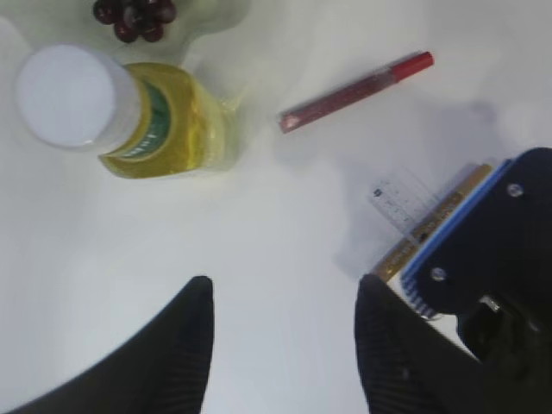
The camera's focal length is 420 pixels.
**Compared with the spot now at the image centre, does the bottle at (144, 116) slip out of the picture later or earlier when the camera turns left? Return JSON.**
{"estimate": "later"}

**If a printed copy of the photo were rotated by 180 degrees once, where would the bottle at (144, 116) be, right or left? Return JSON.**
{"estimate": "right"}

